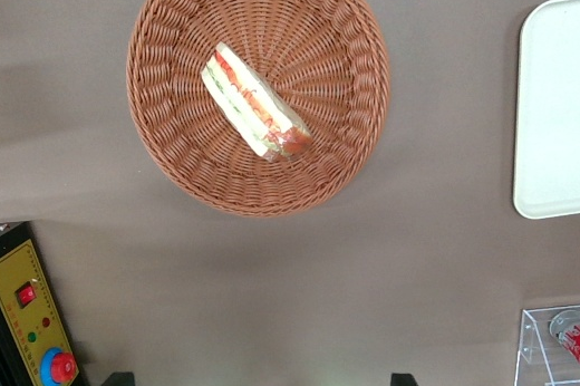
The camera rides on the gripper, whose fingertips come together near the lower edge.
Would a move to the left bring the gripper in line with the round reddish-brown wicker basket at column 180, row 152?
A. No
B. Yes
=> B.
Please say if the sandwich is on the left or right of the tool.
A. right
B. left
=> B.
the depth at the round reddish-brown wicker basket?
A. 0.79m
B. 1.17m
C. 0.53m
=> C.
gripper pushed 0.5m where it points... still short of the sandwich?
A. No
B. Yes
=> A.
